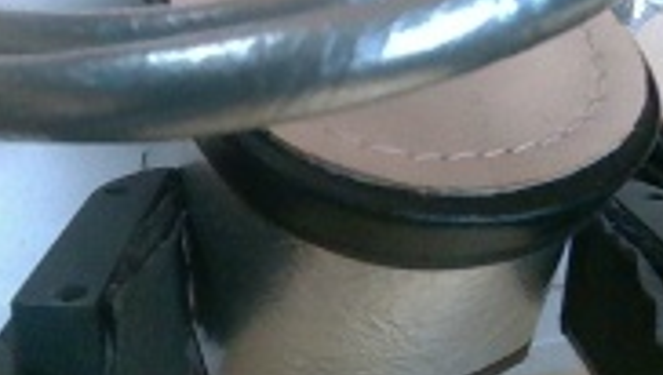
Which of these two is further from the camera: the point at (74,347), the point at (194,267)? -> point at (194,267)
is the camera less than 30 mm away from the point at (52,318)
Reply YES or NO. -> NO
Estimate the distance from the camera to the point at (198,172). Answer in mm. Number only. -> 90
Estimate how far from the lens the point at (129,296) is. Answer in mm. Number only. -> 76
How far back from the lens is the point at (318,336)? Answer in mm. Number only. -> 81
